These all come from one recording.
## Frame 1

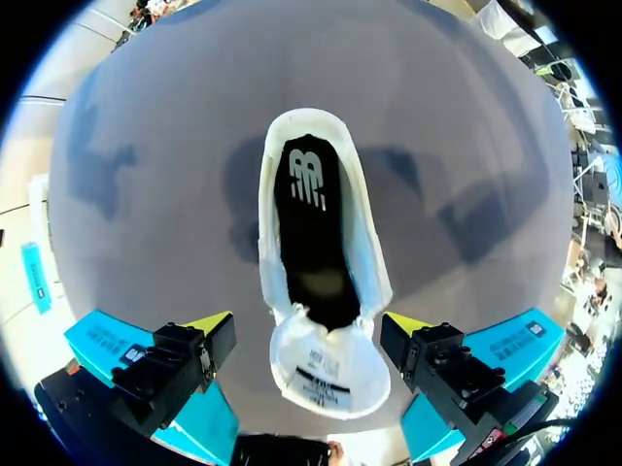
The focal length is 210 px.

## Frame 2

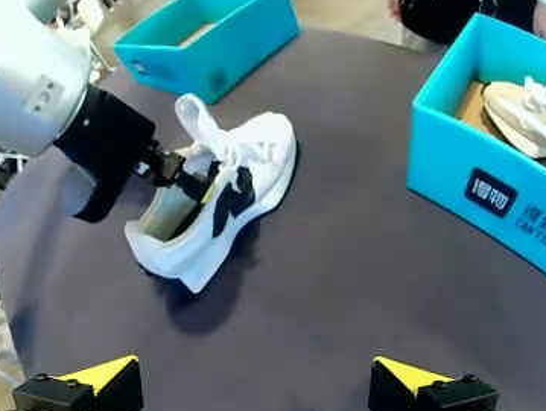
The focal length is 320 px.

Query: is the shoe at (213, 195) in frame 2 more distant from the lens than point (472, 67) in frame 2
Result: No.
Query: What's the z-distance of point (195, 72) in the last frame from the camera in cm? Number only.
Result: 55.5
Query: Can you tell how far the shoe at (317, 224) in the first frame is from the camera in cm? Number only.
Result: 18.3
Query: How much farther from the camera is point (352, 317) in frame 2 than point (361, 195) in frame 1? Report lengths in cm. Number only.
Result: 20.5
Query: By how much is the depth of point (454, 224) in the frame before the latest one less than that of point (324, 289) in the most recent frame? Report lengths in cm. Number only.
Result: 13.9
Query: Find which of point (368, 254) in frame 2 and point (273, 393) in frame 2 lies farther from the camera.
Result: point (368, 254) in frame 2
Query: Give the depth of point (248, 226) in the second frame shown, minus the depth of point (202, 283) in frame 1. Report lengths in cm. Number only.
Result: 19.2
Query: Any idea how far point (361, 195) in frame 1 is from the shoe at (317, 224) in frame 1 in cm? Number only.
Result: 6.3
